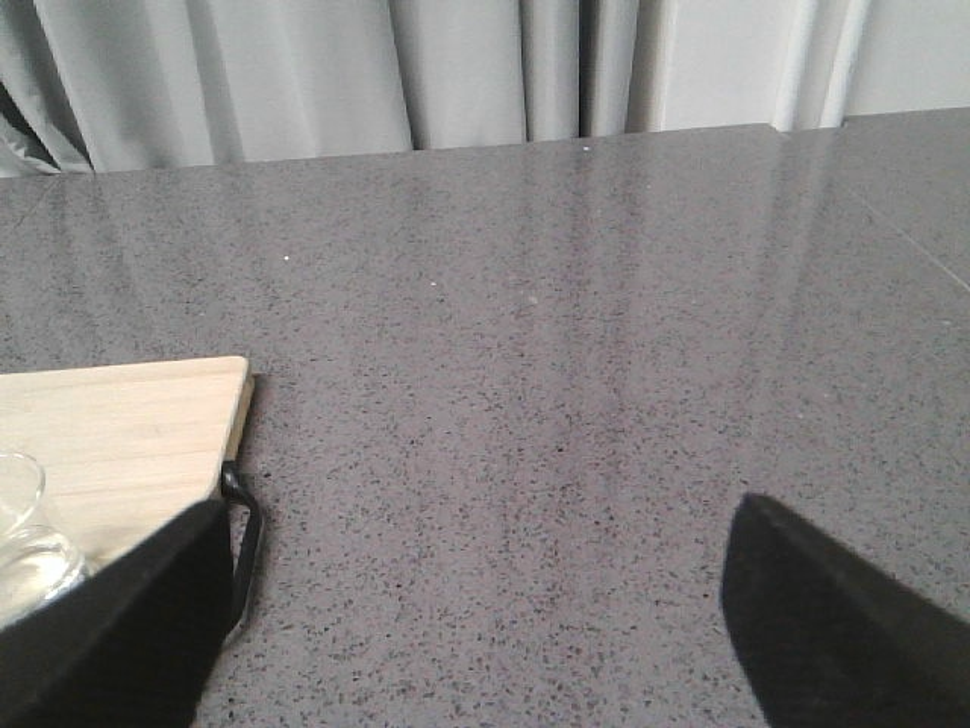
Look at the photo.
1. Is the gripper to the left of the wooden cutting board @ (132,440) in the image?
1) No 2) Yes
1) No
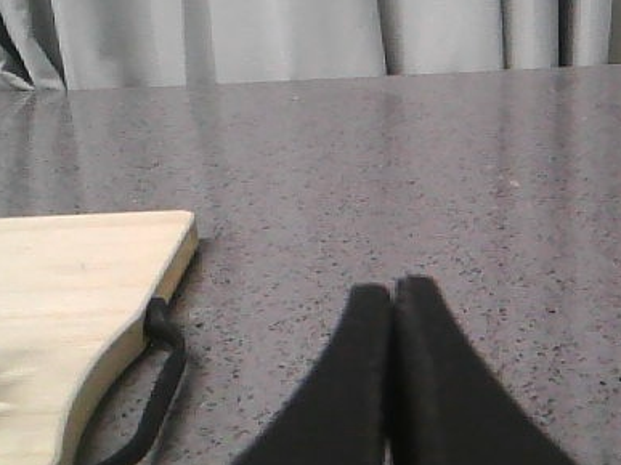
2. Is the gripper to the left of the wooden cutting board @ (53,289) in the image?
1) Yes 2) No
2) No
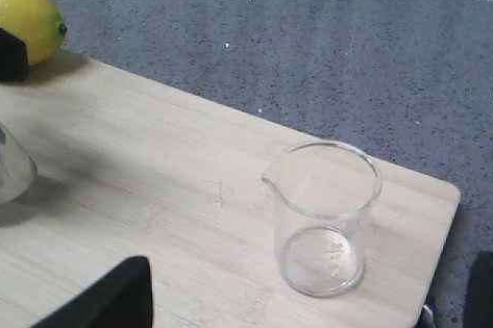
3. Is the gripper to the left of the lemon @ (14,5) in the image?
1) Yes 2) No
2) No
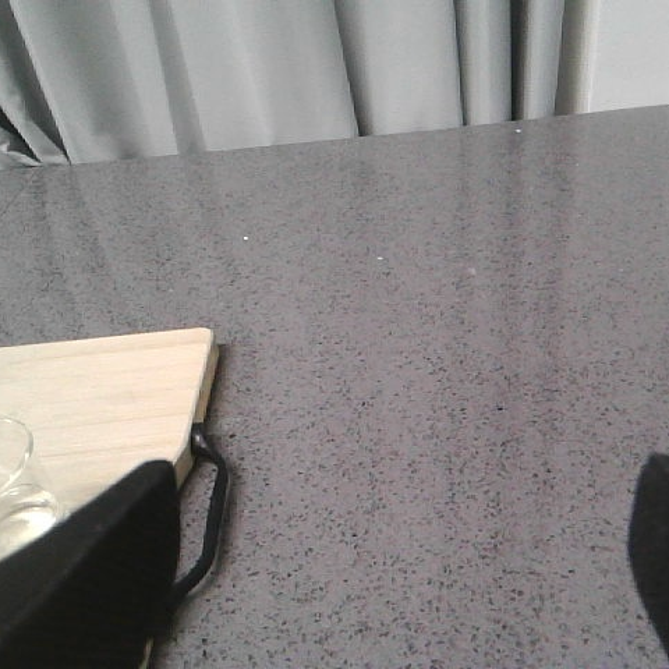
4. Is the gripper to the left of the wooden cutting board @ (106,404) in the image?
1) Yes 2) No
2) No
